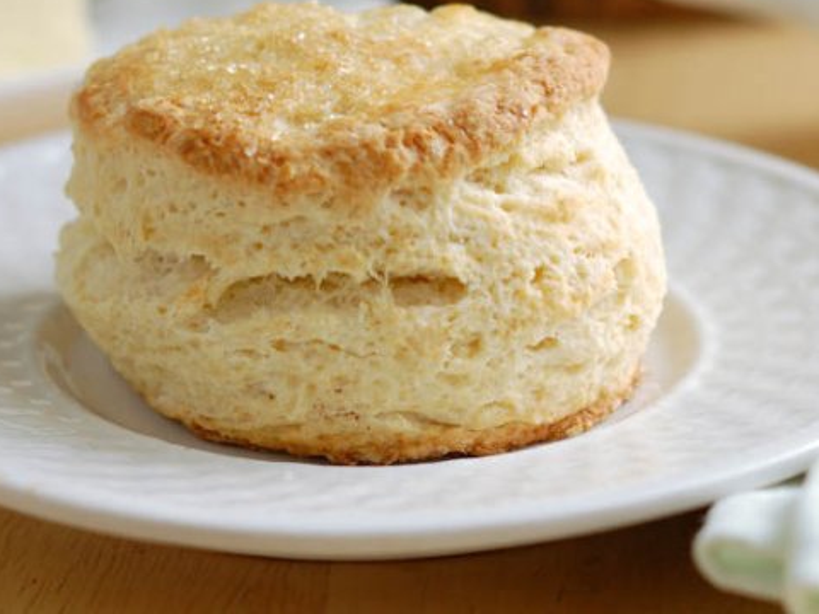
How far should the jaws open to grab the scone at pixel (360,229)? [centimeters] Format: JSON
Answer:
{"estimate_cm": 7.2}
